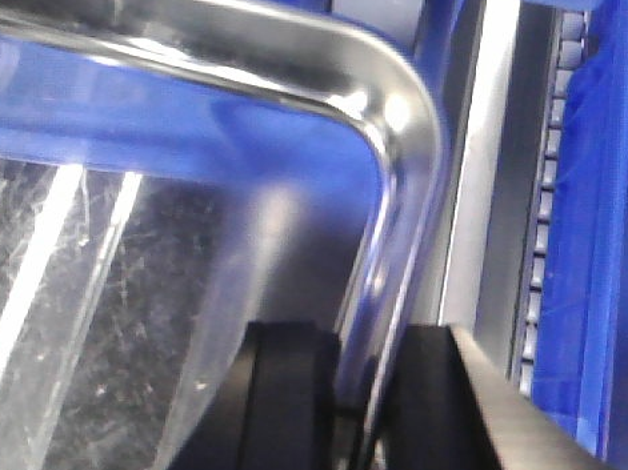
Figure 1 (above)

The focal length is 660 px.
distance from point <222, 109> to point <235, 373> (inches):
4.0
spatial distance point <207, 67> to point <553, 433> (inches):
5.1
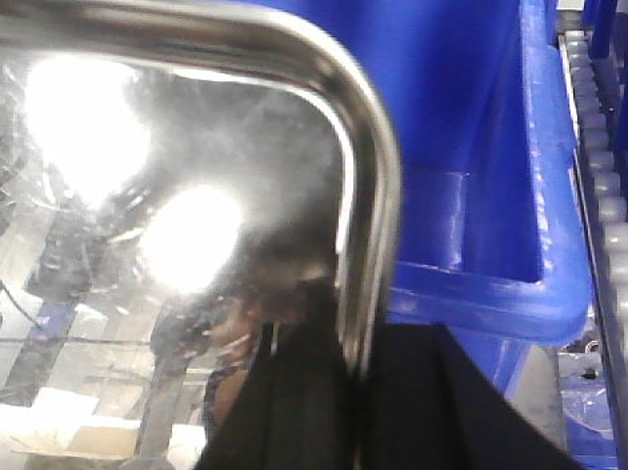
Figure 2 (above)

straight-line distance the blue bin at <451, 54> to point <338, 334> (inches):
16.8
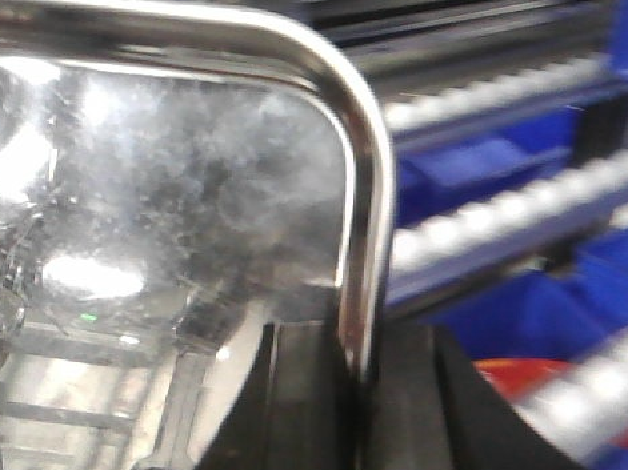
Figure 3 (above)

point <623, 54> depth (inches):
24.7
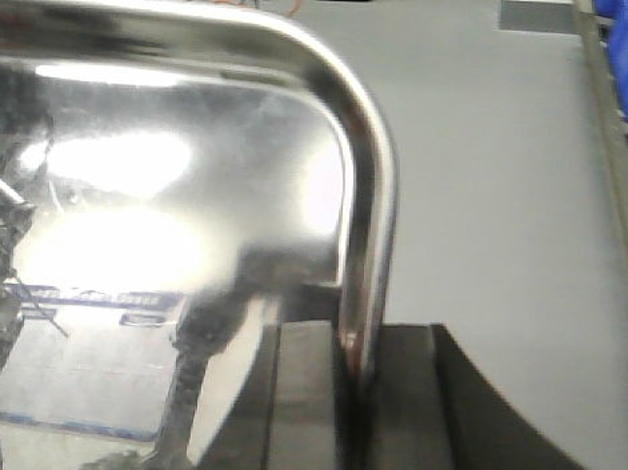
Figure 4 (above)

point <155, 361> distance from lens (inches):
6.4
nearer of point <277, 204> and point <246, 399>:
point <246, 399>
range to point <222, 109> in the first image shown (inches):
7.3
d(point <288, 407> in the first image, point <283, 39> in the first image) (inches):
4.0
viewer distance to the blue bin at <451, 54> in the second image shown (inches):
19.6
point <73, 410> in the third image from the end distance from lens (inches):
6.7
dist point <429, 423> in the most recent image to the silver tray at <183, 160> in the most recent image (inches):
4.4
